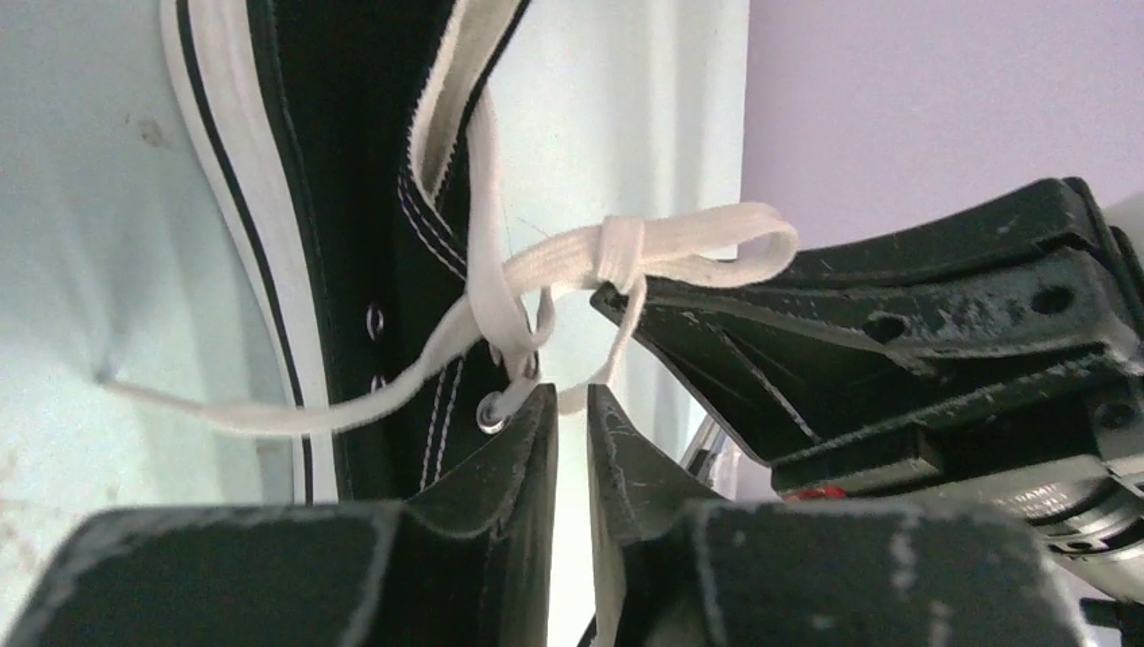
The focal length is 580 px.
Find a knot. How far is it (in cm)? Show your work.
Pixel: (621, 229)
Opposite edges: (616, 288), (622, 215)
Apparent size = sqrt((622 - 616)^2 + (288 - 215)^2) = 73 px
Physical size: about 1.7 cm
Depth = focal length * physical size / apparent size = 580 * 1.7 / 73 = 13.5 cm
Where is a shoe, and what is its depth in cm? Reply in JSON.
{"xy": [327, 88], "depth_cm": 10.9}
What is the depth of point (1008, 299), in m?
0.131
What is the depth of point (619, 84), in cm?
30.8
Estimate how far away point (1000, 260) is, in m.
0.138
